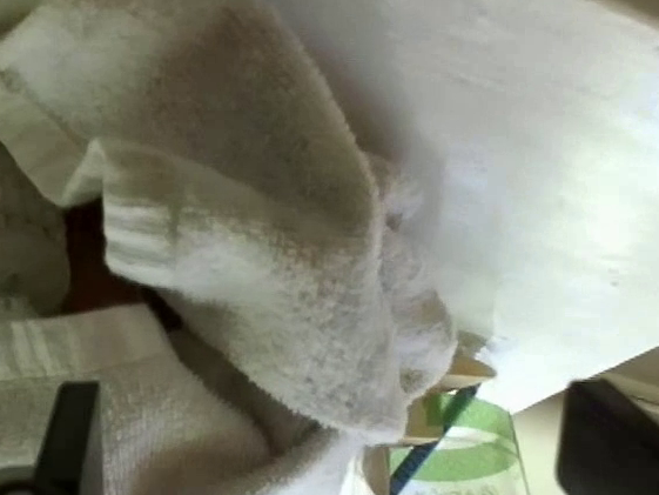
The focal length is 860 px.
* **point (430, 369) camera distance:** 30.1 cm.
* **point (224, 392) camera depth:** 23.4 cm.
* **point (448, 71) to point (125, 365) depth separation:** 3.3 cm.
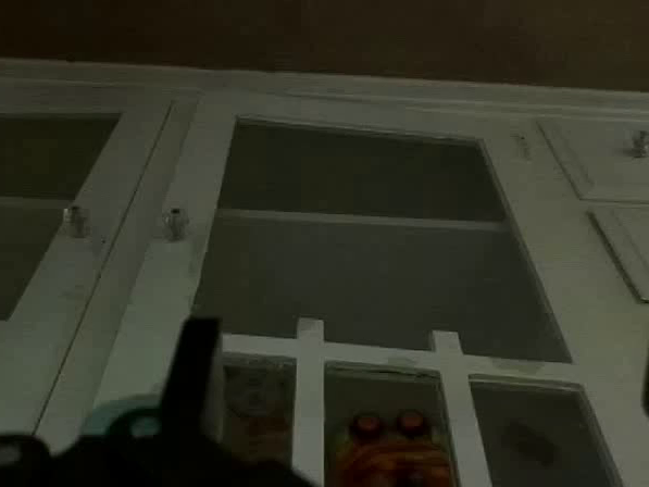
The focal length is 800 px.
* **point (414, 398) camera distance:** 73.5 cm.
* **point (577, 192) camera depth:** 105.7 cm.
